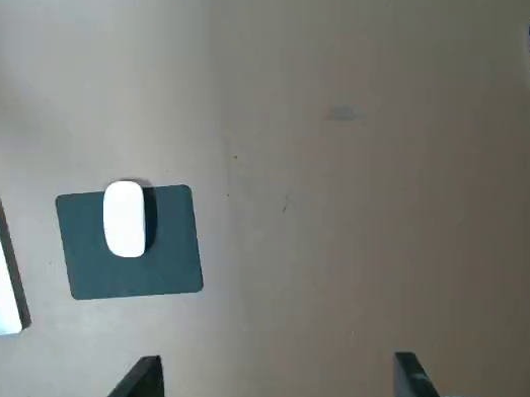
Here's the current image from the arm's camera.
length the white mouse please
No need to be exact.

11 centimeters.

Edge to edge, how wide is the white mouse? No need to be exact.

6 centimeters.

